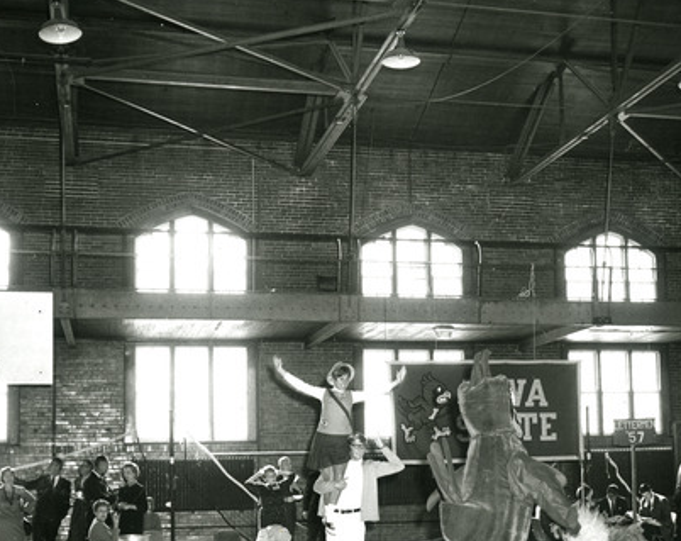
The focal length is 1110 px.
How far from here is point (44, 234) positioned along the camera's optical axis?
54.6 ft

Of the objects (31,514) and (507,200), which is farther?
(507,200)

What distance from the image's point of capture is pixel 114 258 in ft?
54.9

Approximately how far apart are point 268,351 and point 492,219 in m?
4.30

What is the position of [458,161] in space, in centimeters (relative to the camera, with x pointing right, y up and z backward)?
(193, 177, -1819)

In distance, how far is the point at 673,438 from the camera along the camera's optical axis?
18084 millimetres

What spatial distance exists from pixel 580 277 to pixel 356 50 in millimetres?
6726

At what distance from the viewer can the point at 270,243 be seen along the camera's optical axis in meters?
17.3

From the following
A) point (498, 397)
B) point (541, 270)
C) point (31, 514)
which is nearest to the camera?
point (498, 397)

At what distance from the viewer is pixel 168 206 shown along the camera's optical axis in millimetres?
17045

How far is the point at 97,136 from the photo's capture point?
55.8ft

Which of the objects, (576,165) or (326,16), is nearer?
(326,16)

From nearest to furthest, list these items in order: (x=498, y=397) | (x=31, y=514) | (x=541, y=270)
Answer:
(x=498, y=397) < (x=31, y=514) < (x=541, y=270)

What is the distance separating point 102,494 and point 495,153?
865cm

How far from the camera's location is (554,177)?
1854 centimetres

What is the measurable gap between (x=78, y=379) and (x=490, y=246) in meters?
6.73

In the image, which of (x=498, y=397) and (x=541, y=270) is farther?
(x=541, y=270)

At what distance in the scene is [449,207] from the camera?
18.1 meters

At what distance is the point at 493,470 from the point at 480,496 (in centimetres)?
17

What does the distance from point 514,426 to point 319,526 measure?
918 cm

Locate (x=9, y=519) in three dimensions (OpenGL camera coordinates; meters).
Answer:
(-3.78, -2.85, -12.87)

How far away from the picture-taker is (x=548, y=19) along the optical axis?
52.2 ft

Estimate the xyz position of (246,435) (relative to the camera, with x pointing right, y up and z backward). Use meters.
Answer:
(-1.40, -2.47, -16.73)
